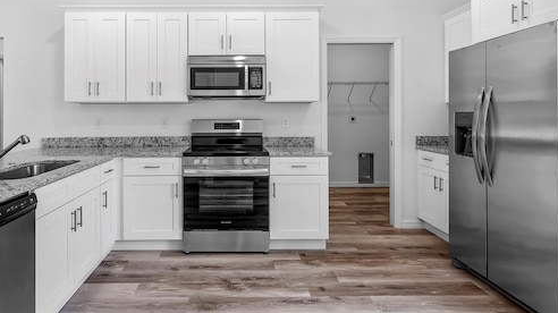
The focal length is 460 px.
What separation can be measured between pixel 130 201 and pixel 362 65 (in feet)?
17.7

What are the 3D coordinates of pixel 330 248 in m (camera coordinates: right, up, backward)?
(0.46, -0.84, -4.18)

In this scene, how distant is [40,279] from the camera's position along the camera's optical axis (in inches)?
82.5

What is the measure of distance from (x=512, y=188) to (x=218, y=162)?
221 centimetres

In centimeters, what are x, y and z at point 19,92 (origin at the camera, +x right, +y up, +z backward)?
(-266, 66, -450)

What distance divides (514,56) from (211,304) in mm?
2346

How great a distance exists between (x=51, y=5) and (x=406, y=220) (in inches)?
170

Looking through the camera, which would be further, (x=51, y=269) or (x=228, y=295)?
(x=228, y=295)

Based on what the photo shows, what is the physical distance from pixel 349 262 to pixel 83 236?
82.3 inches

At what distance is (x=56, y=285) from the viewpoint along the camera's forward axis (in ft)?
7.58

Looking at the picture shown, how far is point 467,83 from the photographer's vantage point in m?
3.30

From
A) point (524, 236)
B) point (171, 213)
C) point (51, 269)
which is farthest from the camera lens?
point (171, 213)

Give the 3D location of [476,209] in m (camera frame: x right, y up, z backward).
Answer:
(1.34, -0.36, -3.22)

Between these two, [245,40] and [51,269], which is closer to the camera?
[51,269]

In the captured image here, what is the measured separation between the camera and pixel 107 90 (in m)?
4.20

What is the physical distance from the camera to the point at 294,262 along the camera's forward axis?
3767 mm

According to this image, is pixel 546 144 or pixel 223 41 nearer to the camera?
pixel 546 144

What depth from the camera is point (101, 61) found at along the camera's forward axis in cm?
418

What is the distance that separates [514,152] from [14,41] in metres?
4.57

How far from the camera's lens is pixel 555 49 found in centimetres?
245

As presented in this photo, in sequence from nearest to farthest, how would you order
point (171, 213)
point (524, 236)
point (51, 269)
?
point (51, 269), point (524, 236), point (171, 213)

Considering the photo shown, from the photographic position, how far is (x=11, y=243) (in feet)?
5.71

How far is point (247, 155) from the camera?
396cm
